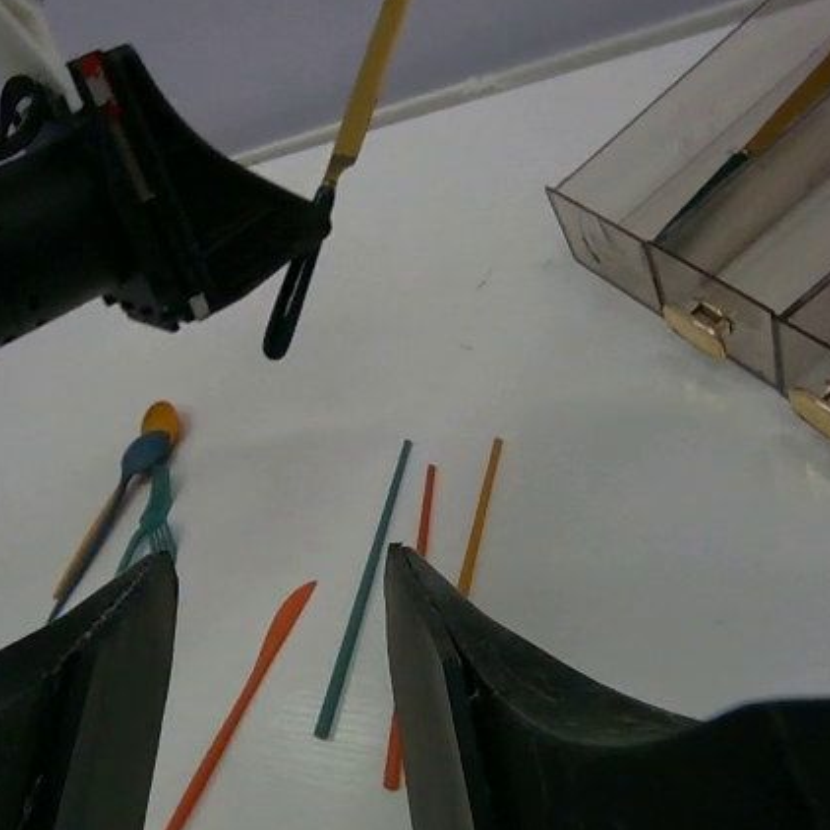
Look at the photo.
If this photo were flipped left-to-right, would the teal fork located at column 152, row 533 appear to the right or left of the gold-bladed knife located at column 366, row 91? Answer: right
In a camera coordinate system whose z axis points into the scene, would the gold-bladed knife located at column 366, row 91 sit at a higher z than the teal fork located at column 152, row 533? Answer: no
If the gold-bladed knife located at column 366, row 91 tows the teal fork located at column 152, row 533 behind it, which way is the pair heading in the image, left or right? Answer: right
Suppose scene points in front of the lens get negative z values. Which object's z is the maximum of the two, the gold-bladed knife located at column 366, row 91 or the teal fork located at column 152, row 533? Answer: the gold-bladed knife
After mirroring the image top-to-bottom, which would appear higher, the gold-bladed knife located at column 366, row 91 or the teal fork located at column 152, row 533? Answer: the teal fork
